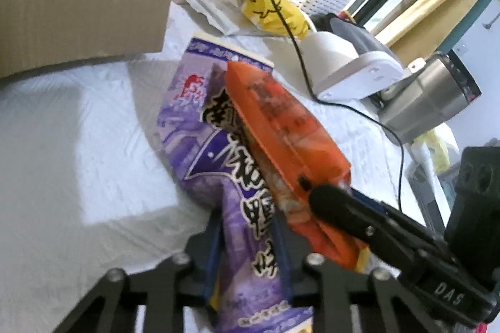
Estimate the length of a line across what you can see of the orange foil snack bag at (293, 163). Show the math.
Real span ~ 4.7 cm
Edges: (264, 178), (336, 144)
Span in the image = sqrt((336 - 264)**2 + (178 - 144)**2) = 80 px
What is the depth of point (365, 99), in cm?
30.6
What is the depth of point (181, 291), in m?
0.064
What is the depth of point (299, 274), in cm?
7.3
